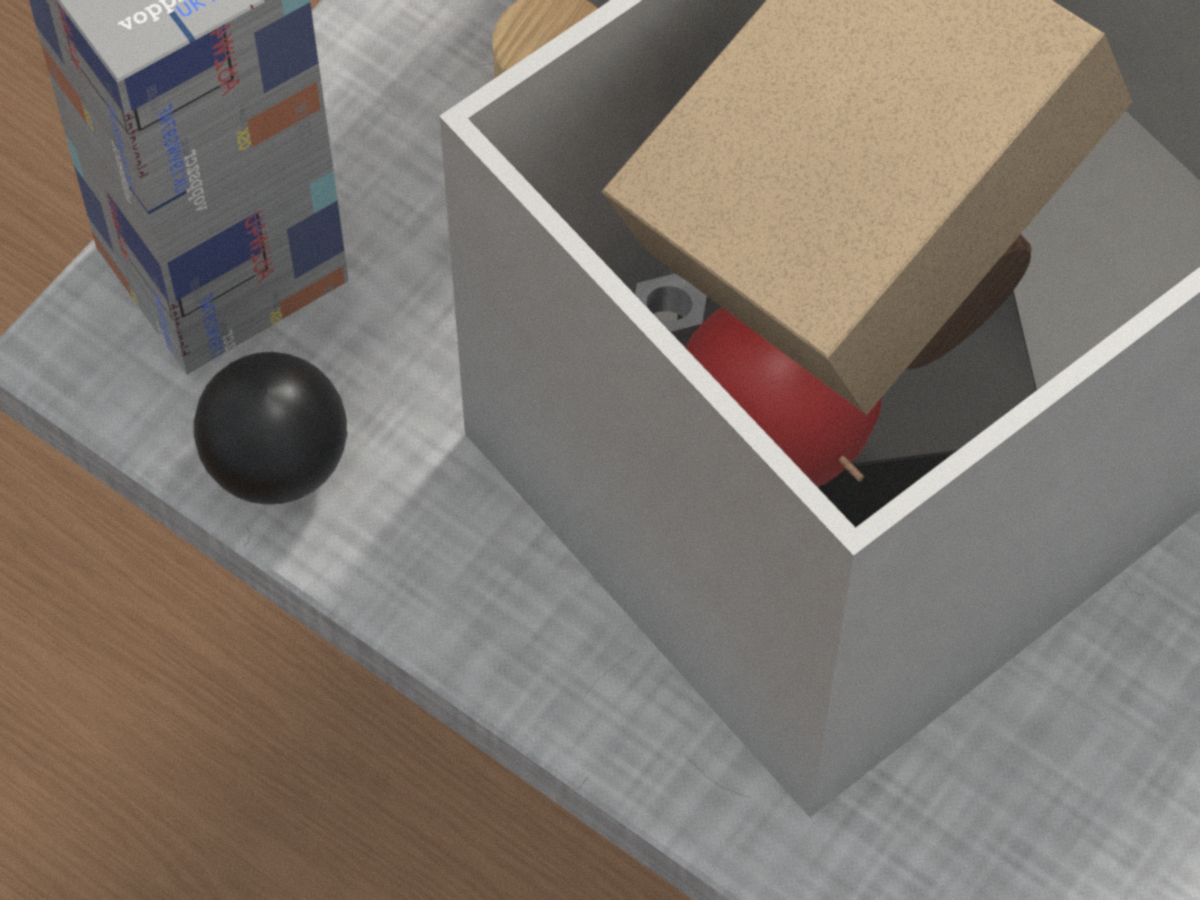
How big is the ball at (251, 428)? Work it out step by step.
Real size ~ 5.6 cm
Endpoints: (193, 428), (346, 428)
Size in the image = 346 - 193 = 153 px
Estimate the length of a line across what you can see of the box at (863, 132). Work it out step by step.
Real size ~ 11.2 cm
Endpoints: (742, 29), (1004, 252)
Size in the image = sqrt((1004 - 742)**2 + (252 - 29)**2) = 344 px
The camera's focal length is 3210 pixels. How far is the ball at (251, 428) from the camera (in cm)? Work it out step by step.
Distance = focal length * real size / size in the image = 3210 * 5.6 / 153 = 117.5 cm
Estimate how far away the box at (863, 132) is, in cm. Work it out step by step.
Distance = focal length * real size / size in the image = 3210 * 11.2 / 344 = 104.5 cm
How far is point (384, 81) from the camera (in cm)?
129.2
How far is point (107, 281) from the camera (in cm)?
125.0
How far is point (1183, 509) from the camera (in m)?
1.19
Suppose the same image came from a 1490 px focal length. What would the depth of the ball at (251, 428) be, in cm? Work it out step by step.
Distance = focal length * real size / size in the image = 1490 * 5.6 / 153 = 54.5 cm
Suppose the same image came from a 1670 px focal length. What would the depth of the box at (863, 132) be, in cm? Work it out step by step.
Distance = focal length * real size / size in the image = 1670 * 11.2 / 344 = 54.4 cm
